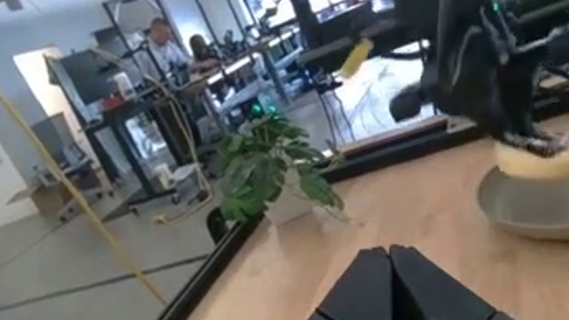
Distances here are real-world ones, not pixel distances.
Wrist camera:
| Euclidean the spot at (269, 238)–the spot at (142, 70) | 3620 mm |
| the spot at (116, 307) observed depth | 2712 mm |
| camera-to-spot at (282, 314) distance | 488 mm |
